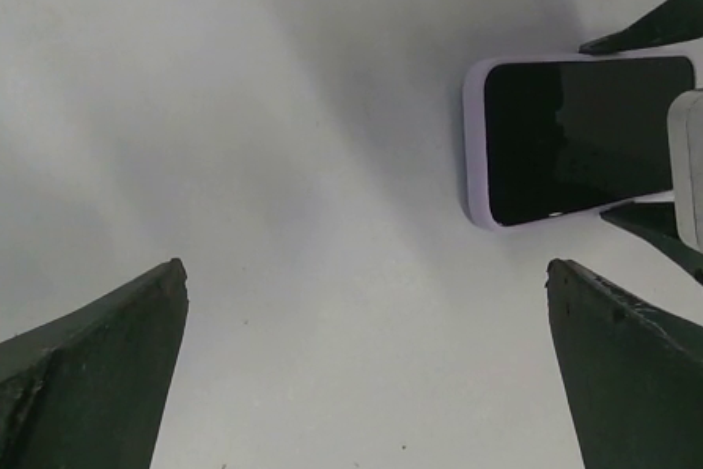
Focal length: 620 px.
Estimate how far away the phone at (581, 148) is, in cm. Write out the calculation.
True span ≈ 7.2 cm
Opposite edges: (577, 55), (584, 210)
Apparent span = sqrt((584 - 577)^2 + (210 - 55)^2) = 155 px
Distance from the camera = focal length * true span / apparent span = 620 * 7.2 / 155 = 28.8 cm
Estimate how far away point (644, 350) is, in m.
0.098
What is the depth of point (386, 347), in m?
0.252
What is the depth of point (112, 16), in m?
0.196
